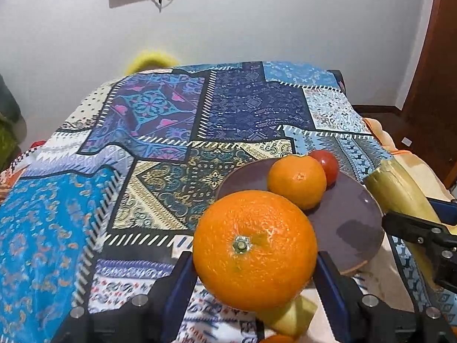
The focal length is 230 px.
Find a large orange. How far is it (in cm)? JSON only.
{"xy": [254, 250], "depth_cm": 9.4}
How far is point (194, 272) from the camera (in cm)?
10.2
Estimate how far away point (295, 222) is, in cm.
10.3
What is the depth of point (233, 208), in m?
0.10
